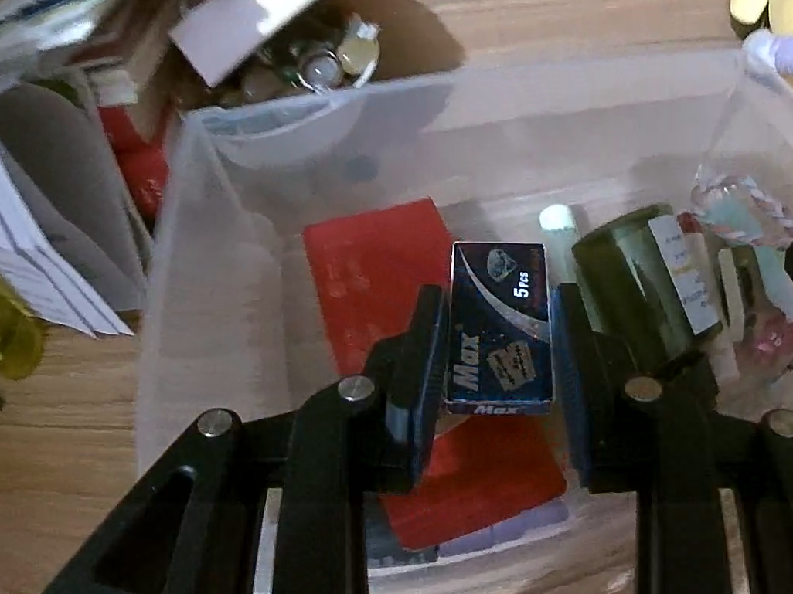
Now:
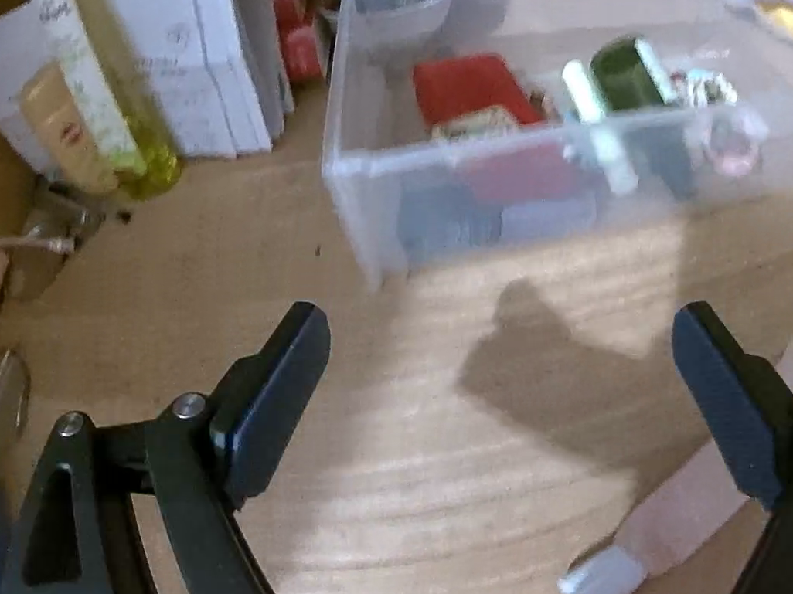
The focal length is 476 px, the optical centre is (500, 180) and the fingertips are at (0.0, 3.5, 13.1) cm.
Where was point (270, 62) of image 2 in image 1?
[106, 207]
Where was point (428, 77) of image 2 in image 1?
[323, 247]
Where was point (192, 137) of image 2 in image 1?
[44, 308]
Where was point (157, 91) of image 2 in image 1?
out of view
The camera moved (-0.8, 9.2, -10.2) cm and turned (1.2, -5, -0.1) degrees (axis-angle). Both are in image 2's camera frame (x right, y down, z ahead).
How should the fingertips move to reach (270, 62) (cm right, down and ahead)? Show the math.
Same point in image 1: (106, 207)
Lens distortion: too large to triangulate
Estimated depth ≈ 26.7 cm
Right of the camera ≈ -14.5 cm
Down from the camera ≈ -7.3 cm
From the fingertips = (right, down, depth) − fingertips = (-14.5, -7.3, 26.7) − (0.0, 3.5, 13.1) = (-14.5, -10.8, 13.6) cm
Between the fingers? no
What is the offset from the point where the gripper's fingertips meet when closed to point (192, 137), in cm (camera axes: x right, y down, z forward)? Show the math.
Same point in image 1: (44, 308)
Lens distortion: too large to triangulate
Estimated depth ≈ 26.1 cm
Right of the camera ≈ -20.0 cm
Down from the camera ≈ -2.7 cm
From the fingertips = (right, down, depth) − fingertips = (-20.0, -2.7, 26.1) − (0.0, 3.5, 13.1) = (-20.0, -6.2, 13.0) cm
Between the fingers? no
